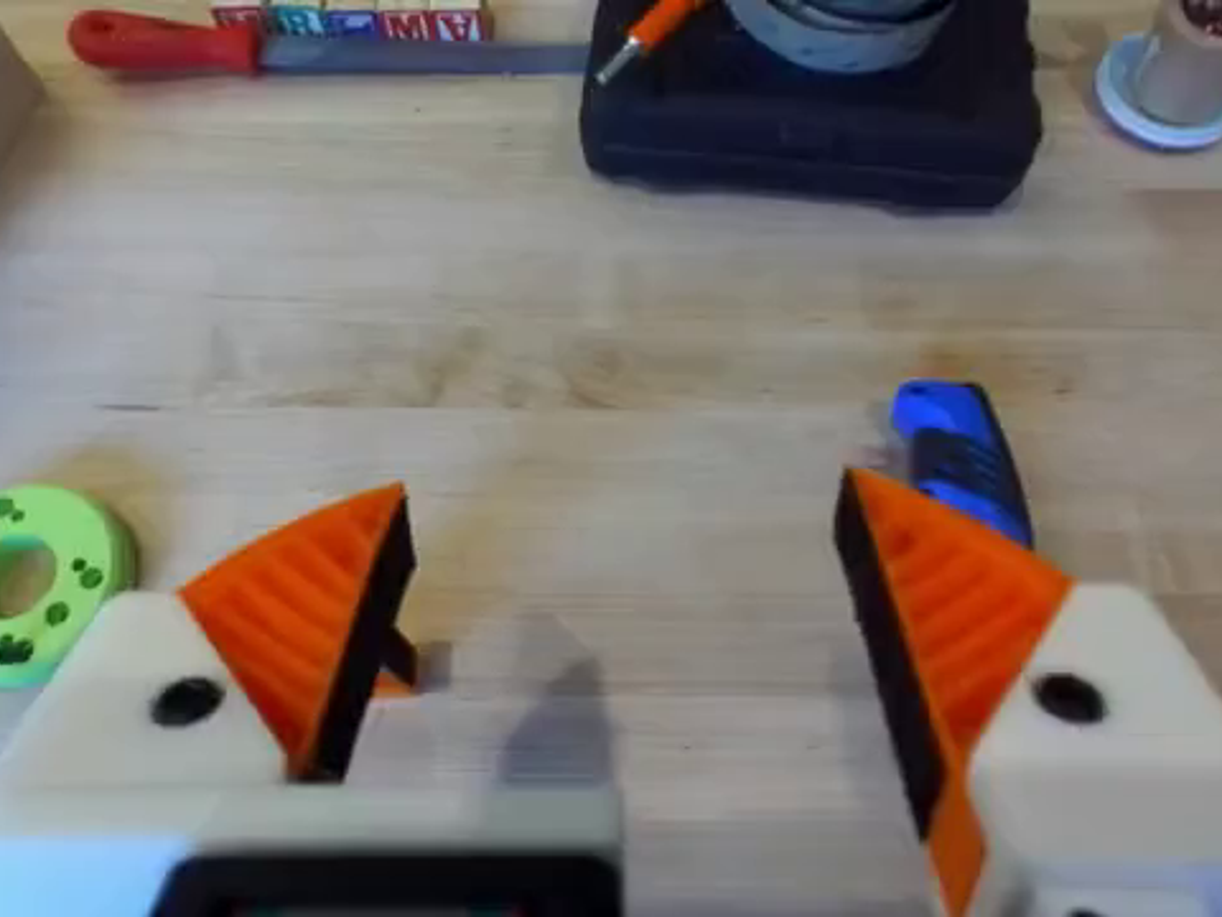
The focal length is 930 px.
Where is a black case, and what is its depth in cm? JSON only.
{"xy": [813, 92], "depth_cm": 46.1}
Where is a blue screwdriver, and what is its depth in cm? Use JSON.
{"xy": [950, 459], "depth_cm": 40.7}
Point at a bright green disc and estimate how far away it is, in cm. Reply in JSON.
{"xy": [8, 584], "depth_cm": 41.5}
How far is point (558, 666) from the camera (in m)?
0.405
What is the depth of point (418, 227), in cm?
50.1
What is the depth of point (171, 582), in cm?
42.1
